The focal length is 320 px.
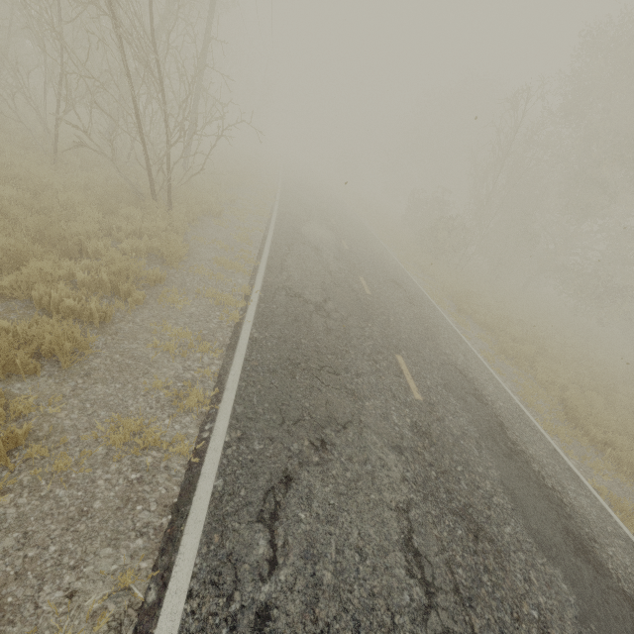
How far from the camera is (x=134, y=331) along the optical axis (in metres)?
5.35

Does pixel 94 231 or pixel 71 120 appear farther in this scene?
pixel 71 120

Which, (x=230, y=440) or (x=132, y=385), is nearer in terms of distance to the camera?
(x=230, y=440)

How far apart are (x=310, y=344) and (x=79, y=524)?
4.48 metres

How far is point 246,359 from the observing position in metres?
5.58

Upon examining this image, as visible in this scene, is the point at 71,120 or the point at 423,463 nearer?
the point at 423,463

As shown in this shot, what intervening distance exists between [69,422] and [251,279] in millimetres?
5519

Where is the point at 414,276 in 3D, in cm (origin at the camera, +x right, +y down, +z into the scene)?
(516, -212, 1677)

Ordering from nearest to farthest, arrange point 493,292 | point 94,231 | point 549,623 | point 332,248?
point 549,623 < point 94,231 < point 332,248 < point 493,292

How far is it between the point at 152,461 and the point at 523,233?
83.7ft

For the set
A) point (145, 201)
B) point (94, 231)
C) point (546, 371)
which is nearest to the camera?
point (94, 231)

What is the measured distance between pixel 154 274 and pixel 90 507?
15.5 ft

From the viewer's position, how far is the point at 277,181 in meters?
27.1

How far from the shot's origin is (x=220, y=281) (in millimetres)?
8016

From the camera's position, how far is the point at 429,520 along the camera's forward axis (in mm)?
4070

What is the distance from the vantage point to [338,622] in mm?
2852

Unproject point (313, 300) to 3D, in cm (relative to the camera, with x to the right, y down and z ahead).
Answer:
(-9, -44, 862)

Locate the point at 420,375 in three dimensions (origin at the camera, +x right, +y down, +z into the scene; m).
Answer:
(2.36, 1.34, 7.23)

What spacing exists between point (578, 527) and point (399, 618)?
3.98 metres

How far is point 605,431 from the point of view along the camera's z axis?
9086 millimetres

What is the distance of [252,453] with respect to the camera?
4.03 metres

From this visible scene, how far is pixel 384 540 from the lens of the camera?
11.9 feet
